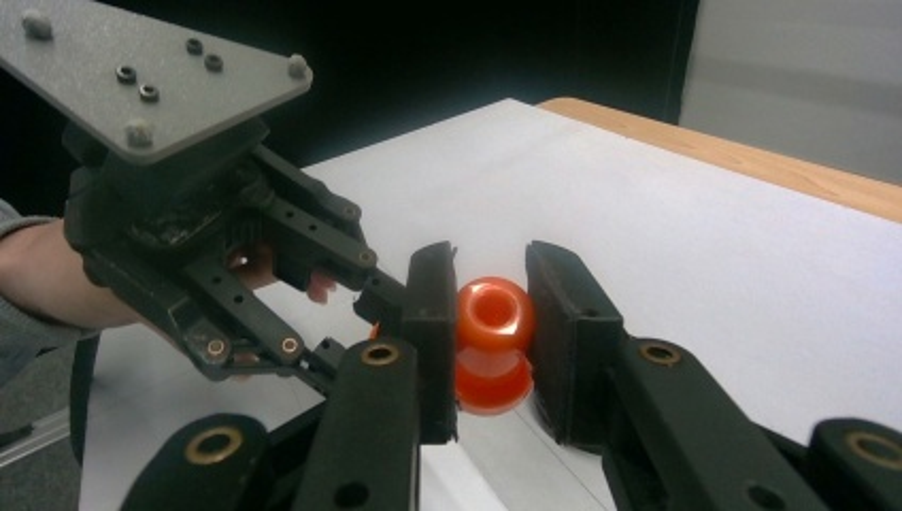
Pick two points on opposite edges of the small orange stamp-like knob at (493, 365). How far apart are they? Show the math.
True size ≈ 2.8 cm
Edges: (492, 414), (496, 278)
Apparent size = sqrt((496 - 492)^2 + (414 - 278)^2) = 136 px
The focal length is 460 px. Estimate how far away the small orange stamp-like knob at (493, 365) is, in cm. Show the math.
Distance from the camera = focal length * true size / apparent size = 460 * 2.8 / 136 = 9.5 cm
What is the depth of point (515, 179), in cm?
43.2
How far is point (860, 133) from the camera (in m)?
1.256
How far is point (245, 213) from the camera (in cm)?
16.9
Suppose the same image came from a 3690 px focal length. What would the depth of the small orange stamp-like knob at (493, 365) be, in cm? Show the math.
Distance from the camera = focal length * true size / apparent size = 3690 * 2.8 / 136 = 76.0 cm
